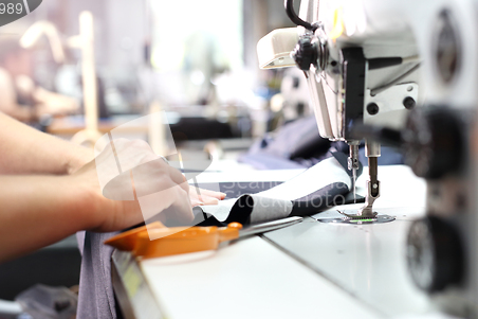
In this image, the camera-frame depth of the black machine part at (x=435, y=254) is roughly 431 mm.
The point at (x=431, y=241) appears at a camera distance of 432 mm.
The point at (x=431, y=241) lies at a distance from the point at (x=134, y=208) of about 317 mm.
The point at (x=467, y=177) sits 429 mm from the camera.
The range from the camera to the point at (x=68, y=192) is 588 mm.
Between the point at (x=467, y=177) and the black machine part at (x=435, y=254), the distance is 61 mm.
